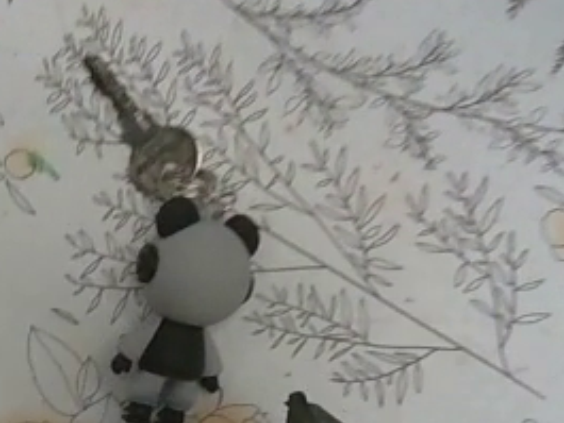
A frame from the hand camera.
<question>Is the camera more than 10 centimetres away from point (424,143)?</question>
<answer>Yes.</answer>
<question>What distance is the key at (135,139) from the camera at?</question>
<answer>Approx. 22.2 centimetres.</answer>
<question>Please determine how far apart point (35,315) and point (399,134) are.</question>
<answer>Approx. 10.6 centimetres.</answer>
<question>Locate a small panda charm and estimate the distance from the camera (cm).</question>
<answer>(188,309), 19.9 centimetres</answer>
